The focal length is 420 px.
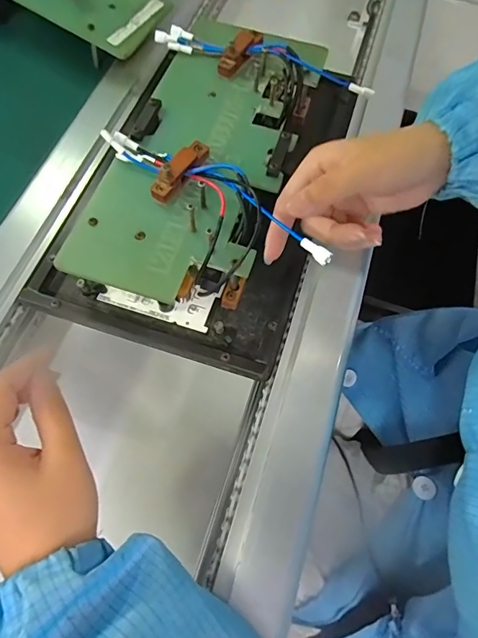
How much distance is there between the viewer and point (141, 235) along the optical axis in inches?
12.18

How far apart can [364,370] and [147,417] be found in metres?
0.252

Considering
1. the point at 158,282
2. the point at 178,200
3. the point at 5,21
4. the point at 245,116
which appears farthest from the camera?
the point at 5,21

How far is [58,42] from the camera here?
1.414 feet

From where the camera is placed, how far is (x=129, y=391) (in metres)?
0.401

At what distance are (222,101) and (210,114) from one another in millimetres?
18

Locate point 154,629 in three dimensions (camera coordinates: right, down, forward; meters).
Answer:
(-0.040, 0.146, 0.199)

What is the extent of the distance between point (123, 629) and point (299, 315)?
9.00 inches

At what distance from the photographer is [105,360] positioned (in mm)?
408

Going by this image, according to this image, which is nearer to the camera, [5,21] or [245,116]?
[245,116]

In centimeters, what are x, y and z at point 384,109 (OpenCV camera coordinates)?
(31.7, -45.5, 92.1)

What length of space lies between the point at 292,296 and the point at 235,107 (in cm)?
17.1

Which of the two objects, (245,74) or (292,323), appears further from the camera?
(245,74)

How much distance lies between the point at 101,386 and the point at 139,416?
0.158 feet

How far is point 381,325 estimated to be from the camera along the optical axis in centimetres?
55.7

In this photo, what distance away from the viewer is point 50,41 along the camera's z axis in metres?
0.431

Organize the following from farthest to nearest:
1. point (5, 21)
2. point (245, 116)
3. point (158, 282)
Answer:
point (5, 21) → point (245, 116) → point (158, 282)

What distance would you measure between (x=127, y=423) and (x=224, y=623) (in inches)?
8.04

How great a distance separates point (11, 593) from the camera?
0.647 feet

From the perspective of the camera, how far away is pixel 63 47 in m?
0.431

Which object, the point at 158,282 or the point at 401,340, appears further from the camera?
the point at 401,340

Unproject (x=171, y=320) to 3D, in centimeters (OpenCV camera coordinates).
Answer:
(-5.2, 0.1, 32.8)

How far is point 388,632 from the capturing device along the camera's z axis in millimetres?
393
